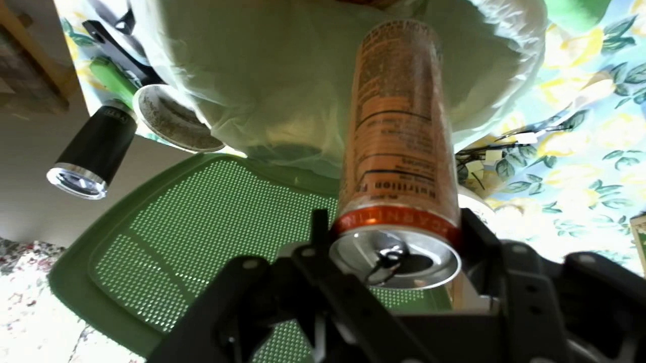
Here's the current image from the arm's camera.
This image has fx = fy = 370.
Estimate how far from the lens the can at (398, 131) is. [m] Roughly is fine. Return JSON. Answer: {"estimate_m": 0.16}
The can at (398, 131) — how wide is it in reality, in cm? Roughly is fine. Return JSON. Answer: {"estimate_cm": 5}
